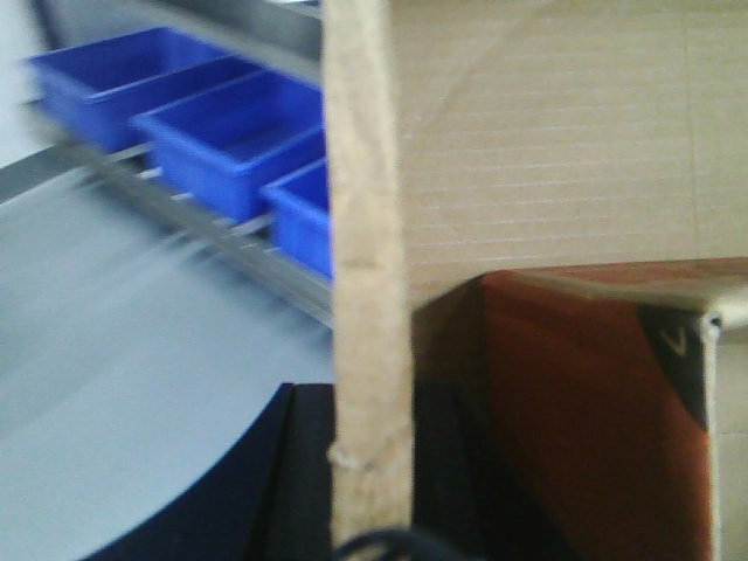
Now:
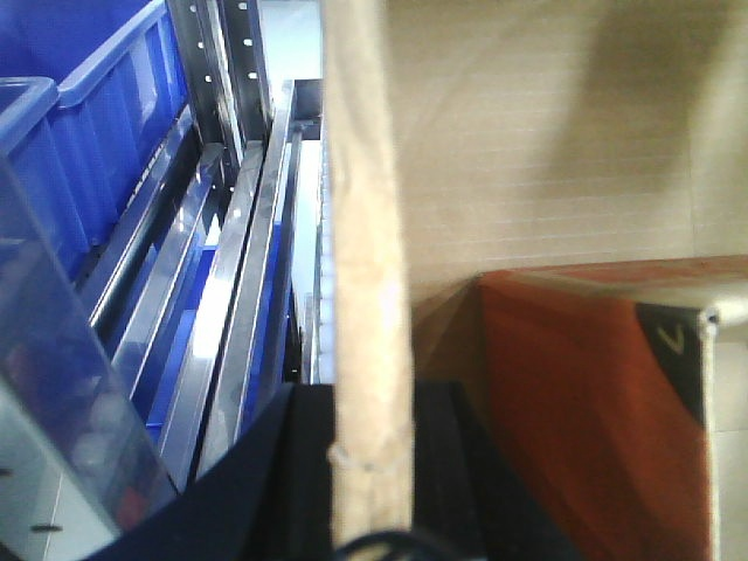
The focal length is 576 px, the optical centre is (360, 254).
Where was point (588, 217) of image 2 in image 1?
[592, 218]
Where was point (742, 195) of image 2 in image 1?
[746, 197]
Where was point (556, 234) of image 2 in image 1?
[561, 235]
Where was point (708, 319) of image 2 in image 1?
moved
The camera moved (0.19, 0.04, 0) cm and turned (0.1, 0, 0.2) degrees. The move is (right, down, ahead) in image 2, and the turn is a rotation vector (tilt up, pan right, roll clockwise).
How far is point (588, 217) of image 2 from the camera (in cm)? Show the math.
In image 1: (592, 218)
Lens distortion: small
Without the rotation = (592, 218) rotated by (-0.1, 0, -0.2) degrees = (592, 218)
Shift in x = 592 - 588 = 4 px, too small to triangulate
Depth ≈ 25.9 cm
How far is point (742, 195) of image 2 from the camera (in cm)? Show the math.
In image 1: (746, 197)
Lens distortion: small
Without the rotation = (746, 197) rotated by (-0.1, 0, -0.2) degrees = (746, 197)
Shift in x = 746 - 742 = 4 px, too small to triangulate
Depth ≈ 26.7 cm
